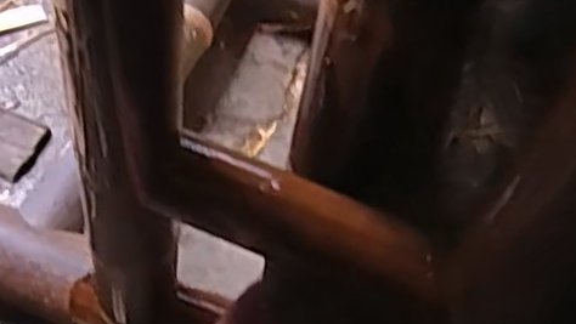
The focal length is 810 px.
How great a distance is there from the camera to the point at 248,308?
0.54 m

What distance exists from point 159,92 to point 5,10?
0.59 meters

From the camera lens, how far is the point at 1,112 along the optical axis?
85.6cm

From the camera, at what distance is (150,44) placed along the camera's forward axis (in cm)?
41.5

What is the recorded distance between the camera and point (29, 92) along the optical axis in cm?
87.6

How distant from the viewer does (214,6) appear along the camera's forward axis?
0.91m

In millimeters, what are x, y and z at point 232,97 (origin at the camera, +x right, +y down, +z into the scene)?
(-63, -72, 910)

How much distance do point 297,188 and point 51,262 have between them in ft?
0.89

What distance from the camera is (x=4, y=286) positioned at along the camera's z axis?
2.157ft

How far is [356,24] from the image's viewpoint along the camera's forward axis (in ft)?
1.33

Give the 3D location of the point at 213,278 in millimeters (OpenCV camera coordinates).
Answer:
(-72, 112, 770)

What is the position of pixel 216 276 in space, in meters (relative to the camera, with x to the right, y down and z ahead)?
(-0.069, 0.109, 0.771)

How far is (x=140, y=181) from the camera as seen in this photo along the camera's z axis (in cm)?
48.6

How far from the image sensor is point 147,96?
445 mm
